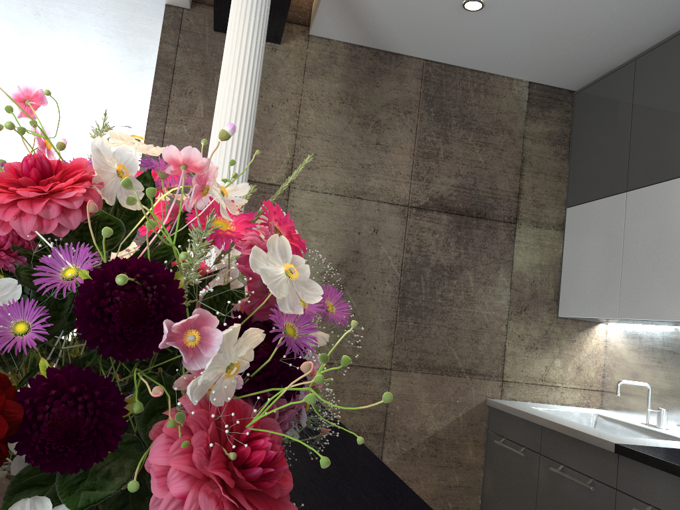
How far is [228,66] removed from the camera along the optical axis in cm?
226

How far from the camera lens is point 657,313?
9.69 feet

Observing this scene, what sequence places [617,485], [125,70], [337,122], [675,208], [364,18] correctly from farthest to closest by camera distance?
1. [125,70]
2. [337,122]
3. [364,18]
4. [675,208]
5. [617,485]

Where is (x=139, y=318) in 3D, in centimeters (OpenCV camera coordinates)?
(-14, 4, 41)

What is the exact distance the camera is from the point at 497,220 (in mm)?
3786

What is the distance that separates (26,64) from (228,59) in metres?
3.28

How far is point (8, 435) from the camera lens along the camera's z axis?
38cm

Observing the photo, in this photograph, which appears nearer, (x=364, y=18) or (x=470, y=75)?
(x=364, y=18)

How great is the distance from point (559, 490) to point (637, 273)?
1.20 metres

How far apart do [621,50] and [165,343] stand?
3.66 m

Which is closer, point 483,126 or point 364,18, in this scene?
point 364,18

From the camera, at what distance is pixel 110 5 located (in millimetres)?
3558

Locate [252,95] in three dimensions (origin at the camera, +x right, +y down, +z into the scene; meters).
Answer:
(-0.34, -0.61, 2.27)

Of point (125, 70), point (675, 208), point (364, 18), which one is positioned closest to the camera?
point (675, 208)

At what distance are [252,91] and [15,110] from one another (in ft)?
15.9

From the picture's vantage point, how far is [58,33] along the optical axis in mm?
4039

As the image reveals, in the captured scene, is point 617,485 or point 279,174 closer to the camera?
point 617,485

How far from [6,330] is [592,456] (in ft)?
9.06

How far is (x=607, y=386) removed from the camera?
3.81 m

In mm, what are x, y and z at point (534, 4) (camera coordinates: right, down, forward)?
(996, -1283, 3021)

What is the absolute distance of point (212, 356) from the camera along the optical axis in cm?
39

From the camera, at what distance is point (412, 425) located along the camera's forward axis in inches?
140

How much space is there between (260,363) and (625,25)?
3.31 metres
